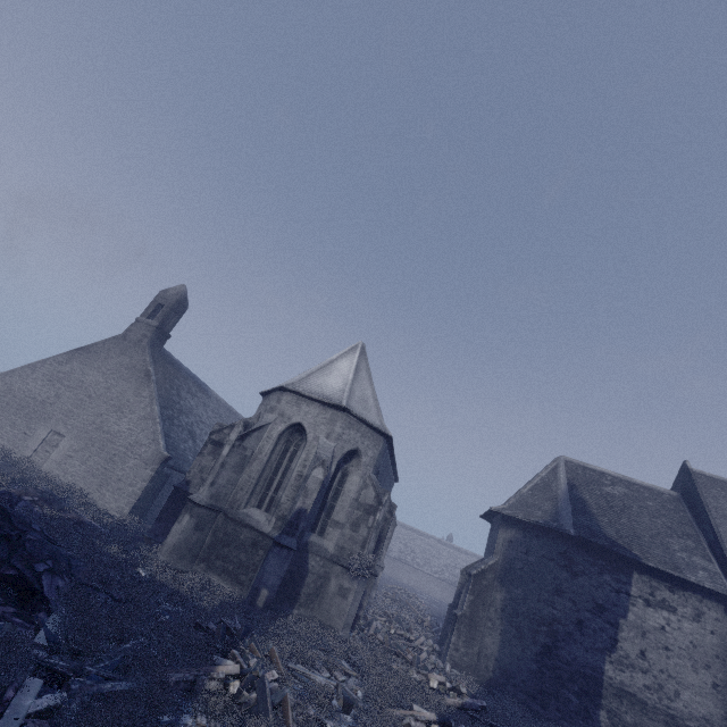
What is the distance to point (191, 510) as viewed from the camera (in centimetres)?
1255

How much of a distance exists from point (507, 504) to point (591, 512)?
375cm

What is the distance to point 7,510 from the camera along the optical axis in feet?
29.2

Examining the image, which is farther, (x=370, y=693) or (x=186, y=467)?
(x=186, y=467)

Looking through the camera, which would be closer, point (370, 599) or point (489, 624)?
point (489, 624)

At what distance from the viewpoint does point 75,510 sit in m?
12.7

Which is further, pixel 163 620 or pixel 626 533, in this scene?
pixel 626 533

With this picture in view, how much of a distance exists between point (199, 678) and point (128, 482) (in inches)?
558

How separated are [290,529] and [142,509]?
9.91 metres

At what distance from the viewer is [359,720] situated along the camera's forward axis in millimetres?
7254

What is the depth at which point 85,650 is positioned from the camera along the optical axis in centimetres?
571

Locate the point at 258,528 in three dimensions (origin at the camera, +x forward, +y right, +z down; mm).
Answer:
(13023, -3765, 5922)

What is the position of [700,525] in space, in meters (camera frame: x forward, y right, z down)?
(17.39, 16.11, 7.74)

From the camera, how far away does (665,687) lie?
13625 millimetres

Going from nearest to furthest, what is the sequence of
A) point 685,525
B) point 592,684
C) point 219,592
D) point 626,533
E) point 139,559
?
1. point 219,592
2. point 139,559
3. point 592,684
4. point 626,533
5. point 685,525

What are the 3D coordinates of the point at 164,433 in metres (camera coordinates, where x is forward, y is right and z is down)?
(19.55, -10.72, 3.76)

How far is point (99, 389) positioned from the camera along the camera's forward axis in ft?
67.9

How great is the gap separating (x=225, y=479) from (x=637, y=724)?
17.5 m

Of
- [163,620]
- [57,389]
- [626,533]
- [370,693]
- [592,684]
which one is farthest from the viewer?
[57,389]

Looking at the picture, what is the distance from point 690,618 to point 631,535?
10.5ft

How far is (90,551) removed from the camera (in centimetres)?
1008

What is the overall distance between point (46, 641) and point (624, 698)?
18.6 metres

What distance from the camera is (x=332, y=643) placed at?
37.0ft
